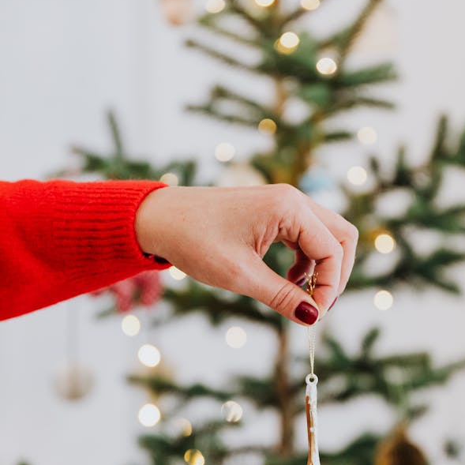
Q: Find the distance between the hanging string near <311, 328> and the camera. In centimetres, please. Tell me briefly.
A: 61.8 centimeters, roughly.
